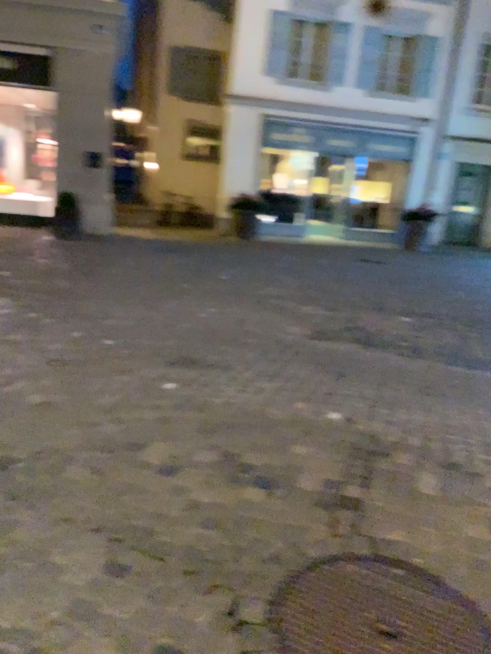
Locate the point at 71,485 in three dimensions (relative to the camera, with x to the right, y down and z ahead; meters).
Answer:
(-0.73, 0.70, 2.33)

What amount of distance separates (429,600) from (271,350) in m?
2.64

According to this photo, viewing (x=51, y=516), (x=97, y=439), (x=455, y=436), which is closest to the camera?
(x=51, y=516)

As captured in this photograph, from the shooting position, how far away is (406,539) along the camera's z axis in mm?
2172

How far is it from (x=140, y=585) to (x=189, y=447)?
95cm

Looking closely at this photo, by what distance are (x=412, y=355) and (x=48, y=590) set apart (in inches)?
142

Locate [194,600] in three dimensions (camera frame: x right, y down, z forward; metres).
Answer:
(-0.16, 0.91, 1.77)

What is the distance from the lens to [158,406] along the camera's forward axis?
3.16 meters

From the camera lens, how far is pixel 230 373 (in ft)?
12.4

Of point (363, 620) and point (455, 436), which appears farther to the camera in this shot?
point (455, 436)

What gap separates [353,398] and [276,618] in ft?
6.36

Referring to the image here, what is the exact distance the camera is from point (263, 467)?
2600 mm

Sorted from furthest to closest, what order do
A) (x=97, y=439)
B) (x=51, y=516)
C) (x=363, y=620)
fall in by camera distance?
1. (x=97, y=439)
2. (x=51, y=516)
3. (x=363, y=620)

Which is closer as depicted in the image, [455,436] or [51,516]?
[51,516]

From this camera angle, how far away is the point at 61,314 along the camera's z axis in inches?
187

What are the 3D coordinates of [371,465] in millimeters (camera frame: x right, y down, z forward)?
(621, 714, 2697)

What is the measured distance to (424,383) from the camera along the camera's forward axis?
3.98 metres

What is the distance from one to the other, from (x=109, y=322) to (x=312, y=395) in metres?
2.01

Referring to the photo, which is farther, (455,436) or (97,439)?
(455,436)

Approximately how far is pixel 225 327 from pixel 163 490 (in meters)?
2.63

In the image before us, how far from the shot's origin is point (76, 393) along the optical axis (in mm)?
3215

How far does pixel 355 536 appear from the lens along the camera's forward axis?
2164mm

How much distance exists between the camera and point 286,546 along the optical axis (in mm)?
2074
